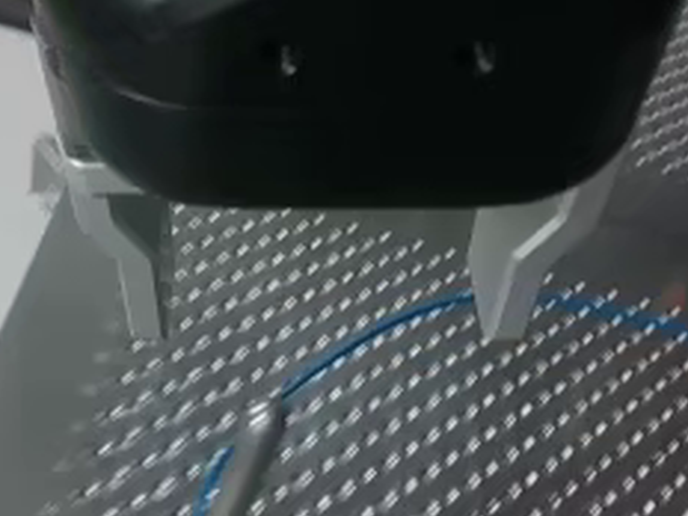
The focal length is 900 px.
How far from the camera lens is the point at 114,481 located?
0.376 m

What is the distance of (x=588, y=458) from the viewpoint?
46.2 centimetres

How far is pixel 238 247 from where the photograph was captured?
494 millimetres

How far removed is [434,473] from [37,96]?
0.346 metres

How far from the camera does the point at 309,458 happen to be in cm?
41.3

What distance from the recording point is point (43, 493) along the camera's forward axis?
363 mm

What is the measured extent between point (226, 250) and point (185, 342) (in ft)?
0.228

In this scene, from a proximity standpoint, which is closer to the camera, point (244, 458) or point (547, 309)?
point (244, 458)

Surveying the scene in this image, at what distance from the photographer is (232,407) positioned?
0.419 metres

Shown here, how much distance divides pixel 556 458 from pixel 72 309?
249mm

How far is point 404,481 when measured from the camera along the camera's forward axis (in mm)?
421

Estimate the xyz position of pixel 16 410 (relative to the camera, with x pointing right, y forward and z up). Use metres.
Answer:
(-0.144, 0.385, -0.067)

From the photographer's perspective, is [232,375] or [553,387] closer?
[232,375]

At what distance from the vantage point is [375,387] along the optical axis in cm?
45.3

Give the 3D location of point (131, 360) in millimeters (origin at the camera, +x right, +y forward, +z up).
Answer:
(-101, 421, -49)

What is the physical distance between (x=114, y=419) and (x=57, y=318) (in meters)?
0.062

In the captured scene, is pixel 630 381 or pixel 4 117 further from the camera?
pixel 4 117

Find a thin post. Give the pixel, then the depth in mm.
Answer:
(247, 443), 238 mm
